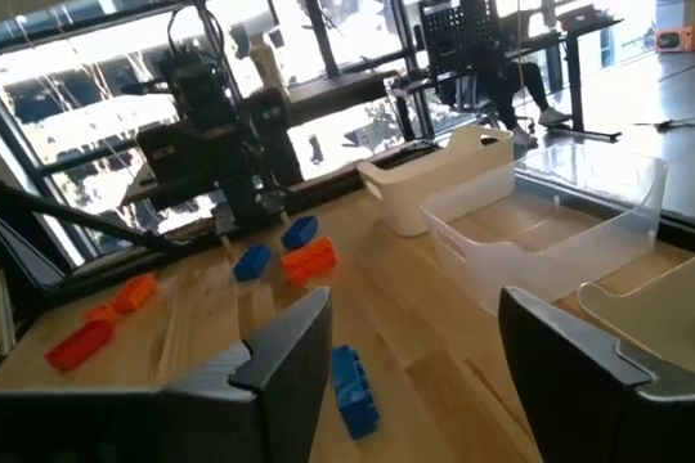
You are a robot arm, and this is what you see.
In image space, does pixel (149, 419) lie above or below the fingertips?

In the camera image, pixel (149, 419) is below the fingertips.

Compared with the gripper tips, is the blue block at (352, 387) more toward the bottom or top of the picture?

The blue block at (352, 387) is nearer the bottom of the picture than the gripper tips.

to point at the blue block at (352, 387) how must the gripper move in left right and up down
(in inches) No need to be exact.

The offset is 1in to the left and 6in down.

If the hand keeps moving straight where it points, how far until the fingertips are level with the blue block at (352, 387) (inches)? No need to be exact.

Around 5in forward.

